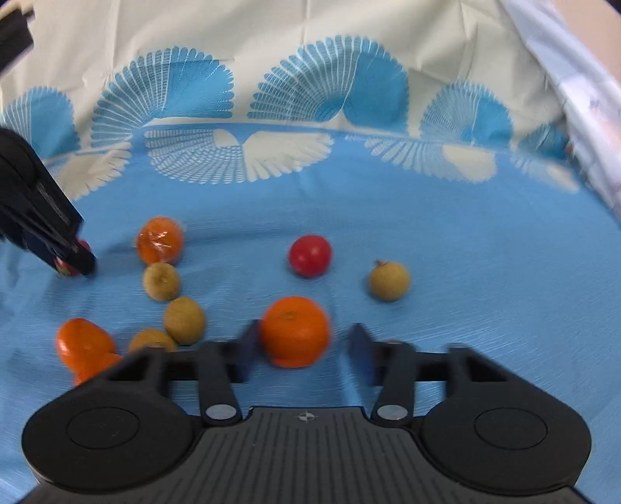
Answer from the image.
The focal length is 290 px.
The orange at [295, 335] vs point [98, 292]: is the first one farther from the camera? No
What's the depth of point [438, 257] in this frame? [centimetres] 21.5 cm
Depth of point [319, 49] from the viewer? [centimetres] 33.3 cm
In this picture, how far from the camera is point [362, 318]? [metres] 0.172 m
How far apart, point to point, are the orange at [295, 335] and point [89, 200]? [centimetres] 32.6 cm
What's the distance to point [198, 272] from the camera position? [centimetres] 19.8 cm
